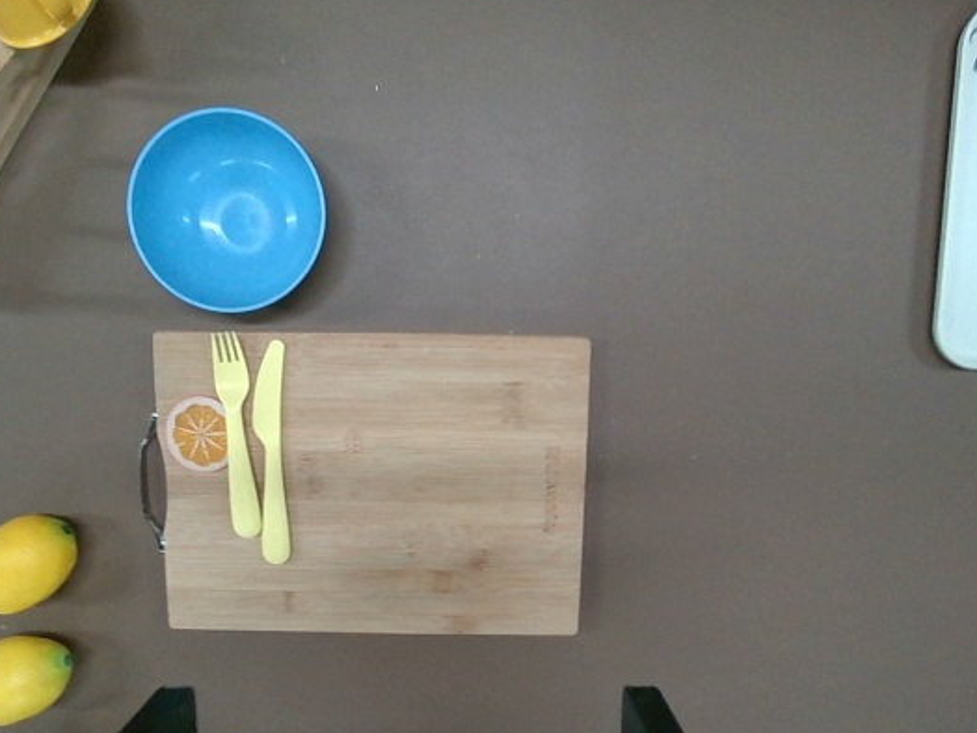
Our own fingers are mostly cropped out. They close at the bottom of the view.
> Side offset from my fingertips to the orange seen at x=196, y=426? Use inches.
Left: 7.5 in
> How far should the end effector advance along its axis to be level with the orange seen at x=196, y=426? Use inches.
15.3 in
